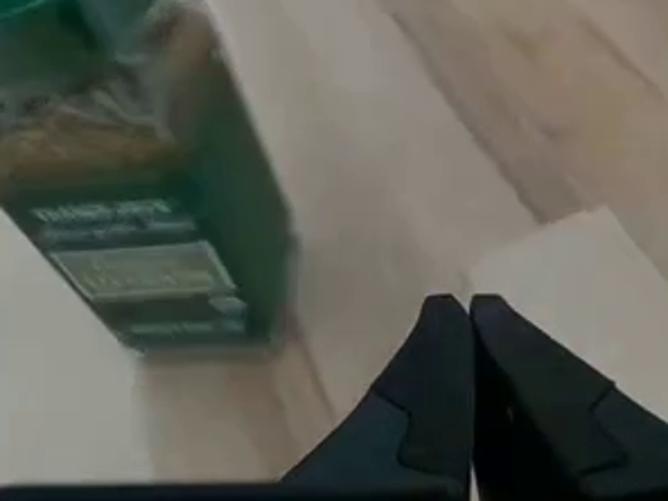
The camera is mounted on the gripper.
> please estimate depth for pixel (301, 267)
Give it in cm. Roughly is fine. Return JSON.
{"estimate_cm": 21}
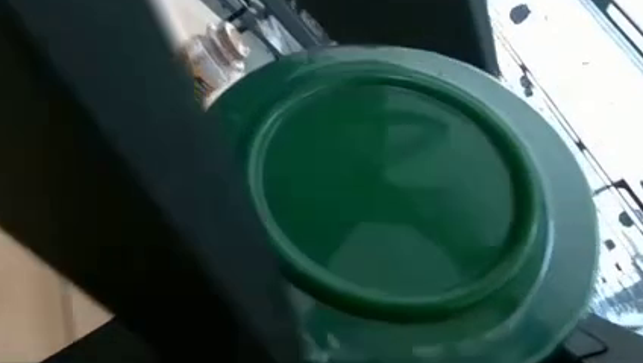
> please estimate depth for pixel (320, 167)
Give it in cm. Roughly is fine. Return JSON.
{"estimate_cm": 6}
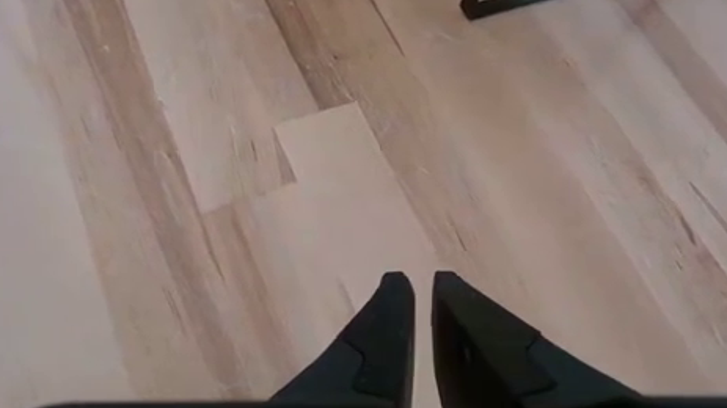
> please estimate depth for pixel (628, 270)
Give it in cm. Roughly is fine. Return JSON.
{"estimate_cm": 24}
